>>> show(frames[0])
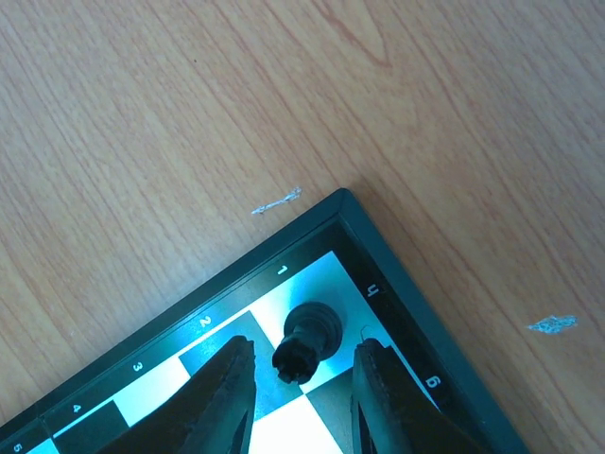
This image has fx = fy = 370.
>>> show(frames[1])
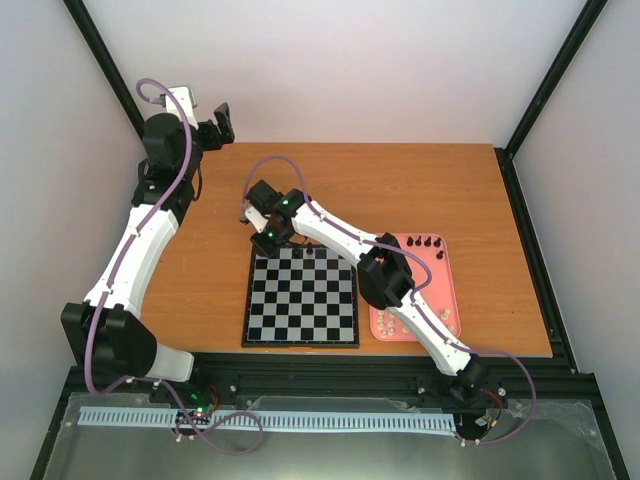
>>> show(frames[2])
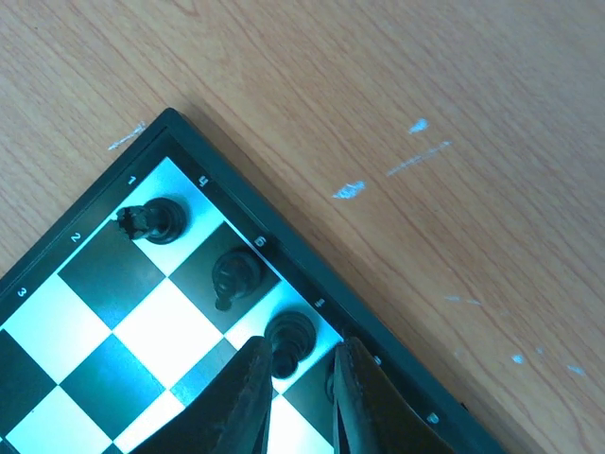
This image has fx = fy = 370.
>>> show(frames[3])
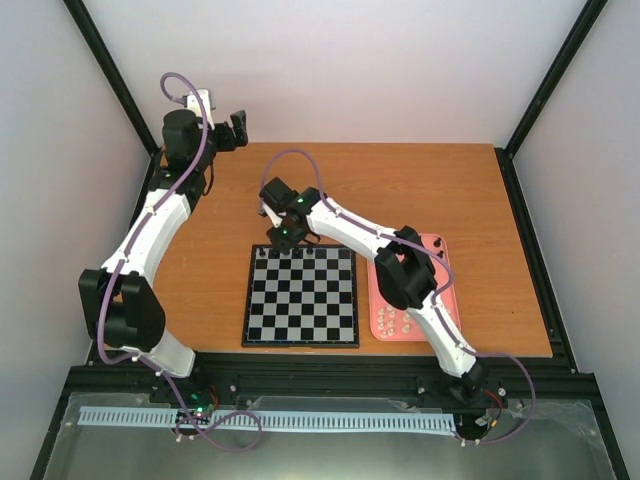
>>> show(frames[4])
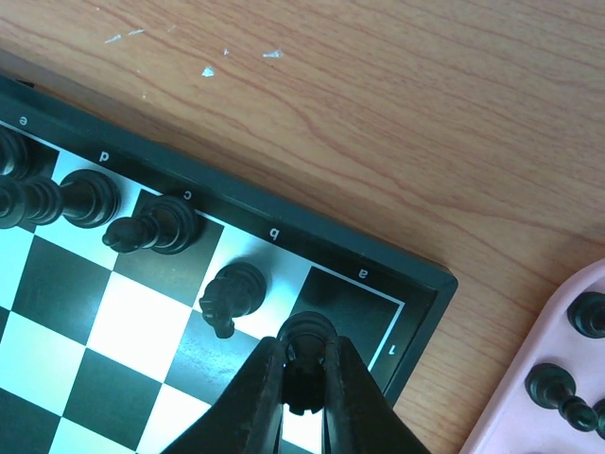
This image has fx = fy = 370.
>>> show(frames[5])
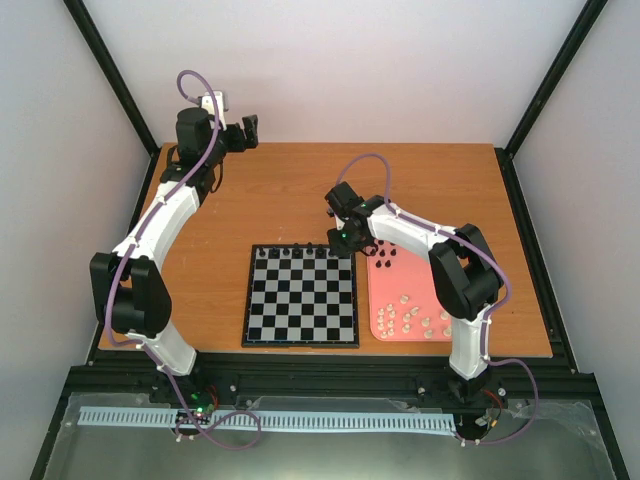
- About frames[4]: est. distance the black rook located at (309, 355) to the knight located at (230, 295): 2.7 cm
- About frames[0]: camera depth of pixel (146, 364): 12.7 cm
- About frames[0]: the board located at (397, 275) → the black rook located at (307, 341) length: 3.5 cm
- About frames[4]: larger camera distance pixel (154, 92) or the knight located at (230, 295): pixel (154, 92)
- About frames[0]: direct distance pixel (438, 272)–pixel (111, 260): 12.4 cm
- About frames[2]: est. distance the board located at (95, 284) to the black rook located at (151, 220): 4.6 cm
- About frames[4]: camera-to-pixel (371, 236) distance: 13.4 cm
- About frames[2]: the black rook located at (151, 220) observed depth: 12.0 cm
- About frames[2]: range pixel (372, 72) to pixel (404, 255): 7.7 cm
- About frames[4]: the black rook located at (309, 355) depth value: 9.2 cm
